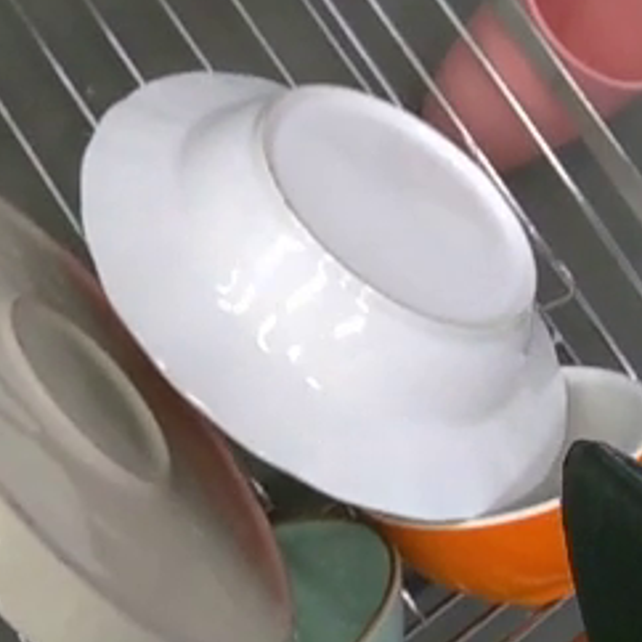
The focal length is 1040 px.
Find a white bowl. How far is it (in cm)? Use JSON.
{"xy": [330, 287], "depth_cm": 32.7}
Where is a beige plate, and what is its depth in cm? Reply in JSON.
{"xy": [14, 396], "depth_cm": 26.0}
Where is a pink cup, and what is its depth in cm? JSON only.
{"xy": [582, 25], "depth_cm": 46.3}
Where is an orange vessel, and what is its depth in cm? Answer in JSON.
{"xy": [515, 537], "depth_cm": 33.9}
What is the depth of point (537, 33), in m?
0.409
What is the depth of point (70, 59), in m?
0.476
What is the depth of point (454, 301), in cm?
34.9
